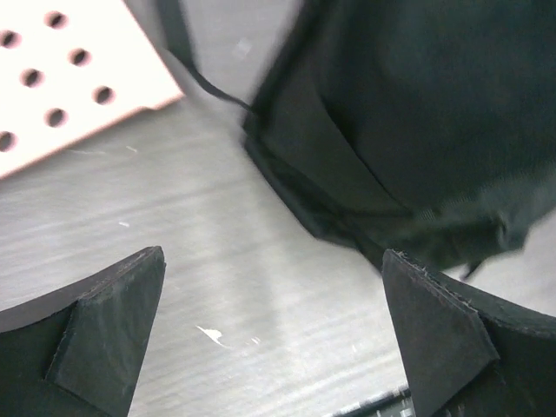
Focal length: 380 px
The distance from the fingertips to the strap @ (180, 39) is 25.2 centimeters.
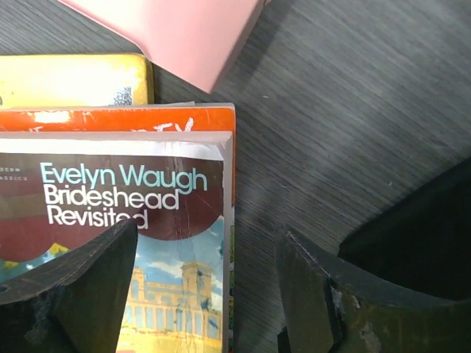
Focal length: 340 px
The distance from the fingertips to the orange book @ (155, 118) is 6.0 centimeters.
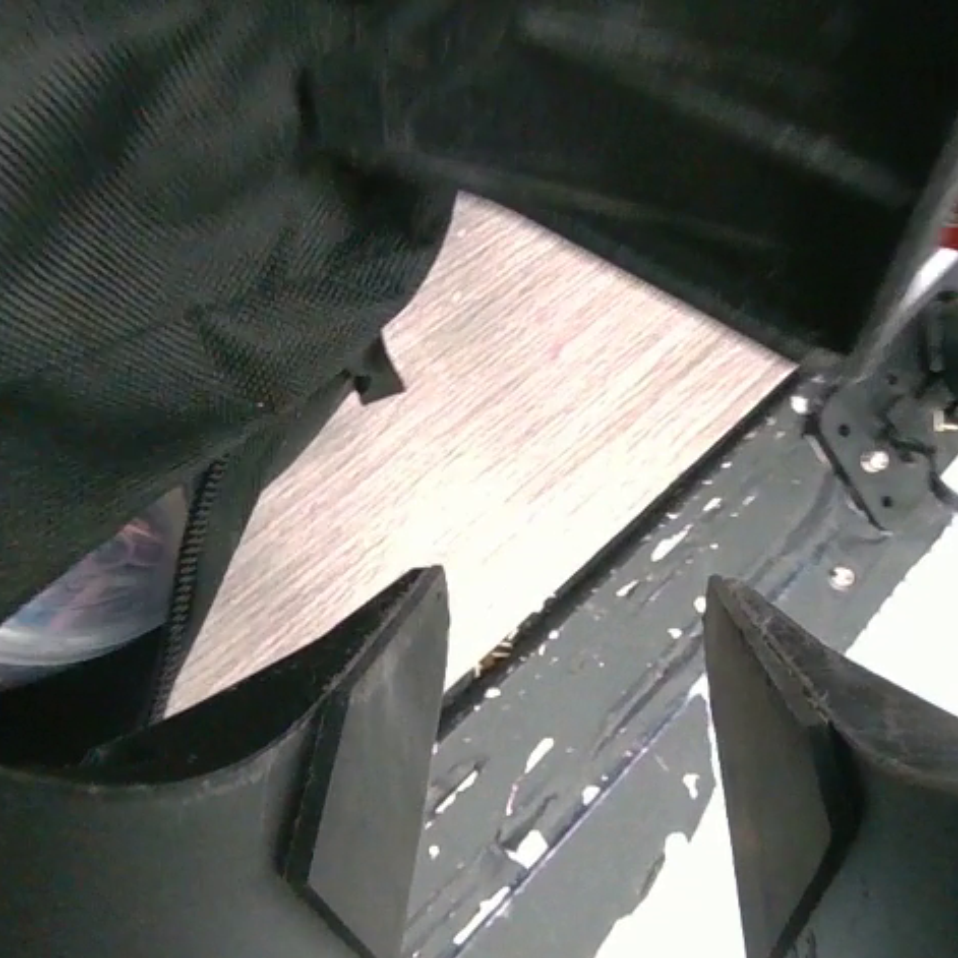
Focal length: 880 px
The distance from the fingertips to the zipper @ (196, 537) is 6.3 centimeters.
